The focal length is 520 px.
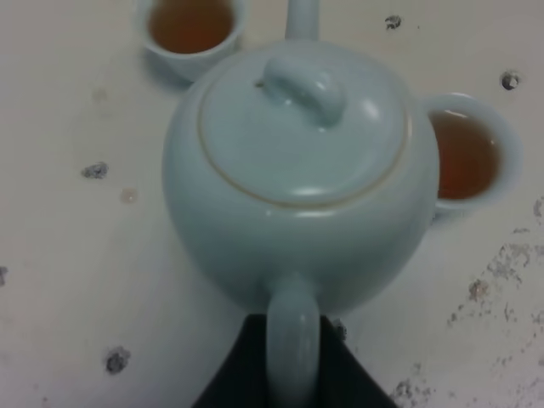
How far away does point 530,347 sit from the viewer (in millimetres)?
216

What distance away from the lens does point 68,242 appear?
0.25m

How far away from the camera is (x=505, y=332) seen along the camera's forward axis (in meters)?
0.22

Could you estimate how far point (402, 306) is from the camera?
0.23 meters

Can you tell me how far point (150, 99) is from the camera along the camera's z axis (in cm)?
28.0

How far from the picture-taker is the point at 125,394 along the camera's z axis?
227mm

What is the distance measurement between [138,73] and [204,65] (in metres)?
0.04

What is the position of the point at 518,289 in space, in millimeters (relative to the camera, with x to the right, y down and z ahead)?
(106, 37, 225)

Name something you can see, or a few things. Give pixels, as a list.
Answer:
- teapot (297, 170)

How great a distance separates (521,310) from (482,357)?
2.7 cm

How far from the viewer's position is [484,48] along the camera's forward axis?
10.61 inches

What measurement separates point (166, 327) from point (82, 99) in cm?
13.5

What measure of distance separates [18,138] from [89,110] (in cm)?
4.0

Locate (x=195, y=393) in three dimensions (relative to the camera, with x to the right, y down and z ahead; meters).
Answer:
(-0.033, 0.082, 0.224)

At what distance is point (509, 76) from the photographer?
0.861 feet
